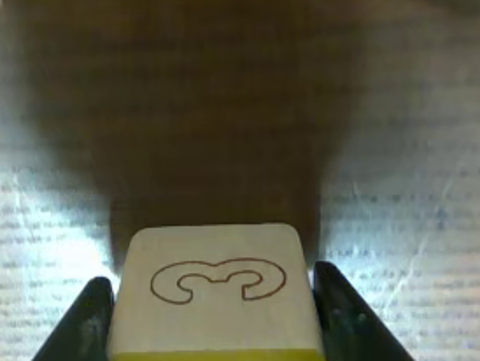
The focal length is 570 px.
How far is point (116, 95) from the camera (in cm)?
9.1
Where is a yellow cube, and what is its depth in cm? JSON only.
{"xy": [216, 351], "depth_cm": 7.4}
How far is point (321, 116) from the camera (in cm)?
9.1
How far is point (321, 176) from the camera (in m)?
0.096
